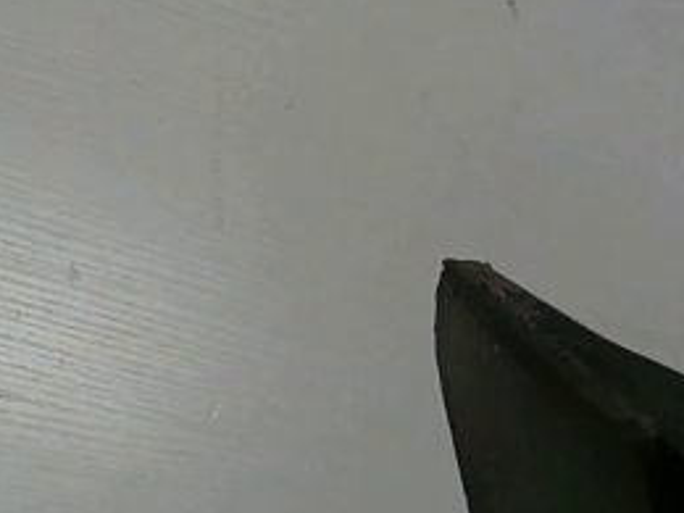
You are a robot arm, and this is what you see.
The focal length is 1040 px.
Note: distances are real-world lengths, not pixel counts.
distance the spot at (416, 259) to the spot at (566, 248): 82 mm.
foreground pick, the spot at (416, 259) vs the spot at (135, 264): The spot at (135, 264).
viewer distance to the spot at (566, 298): 481 mm.
the spot at (317, 111) distance from the spot at (493, 351): 319 mm.
proximity winner the spot at (317, 359) vs the spot at (493, 351): The spot at (493, 351).
lens-to-spot at (566, 248) distance: 489 mm.
camera-to-spot at (317, 111) distance: 437 mm.
distance between the spot at (566, 298) and the spot at (317, 359): 131 mm.
